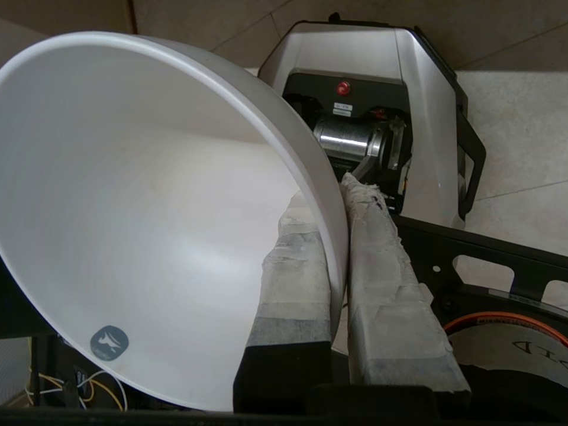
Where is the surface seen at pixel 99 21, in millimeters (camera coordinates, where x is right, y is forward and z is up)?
(-572, 1208, 598)

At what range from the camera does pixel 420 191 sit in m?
0.815

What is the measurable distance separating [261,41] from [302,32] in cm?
35.7

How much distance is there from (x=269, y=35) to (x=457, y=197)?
69.3cm

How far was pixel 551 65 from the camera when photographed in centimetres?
79.1

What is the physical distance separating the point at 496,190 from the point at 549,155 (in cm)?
14.2

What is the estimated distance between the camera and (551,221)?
0.914 m

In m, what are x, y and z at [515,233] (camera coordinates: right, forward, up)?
(0.609, 0.967, -0.054)

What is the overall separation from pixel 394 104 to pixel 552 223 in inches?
21.13

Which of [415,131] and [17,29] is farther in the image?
[17,29]

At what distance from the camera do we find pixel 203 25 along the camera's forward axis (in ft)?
3.908

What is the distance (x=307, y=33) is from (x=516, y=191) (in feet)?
2.100

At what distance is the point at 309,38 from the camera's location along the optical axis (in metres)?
0.787

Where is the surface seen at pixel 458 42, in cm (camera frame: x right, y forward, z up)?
(40.8, 86.4, 39.7)

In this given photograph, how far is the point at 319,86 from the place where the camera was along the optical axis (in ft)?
2.682

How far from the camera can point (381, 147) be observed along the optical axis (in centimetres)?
84.2

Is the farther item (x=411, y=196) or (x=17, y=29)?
(x=17, y=29)

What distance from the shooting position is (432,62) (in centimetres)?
69.9

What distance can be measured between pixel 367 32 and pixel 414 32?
0.289 feet

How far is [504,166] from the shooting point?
91.8cm
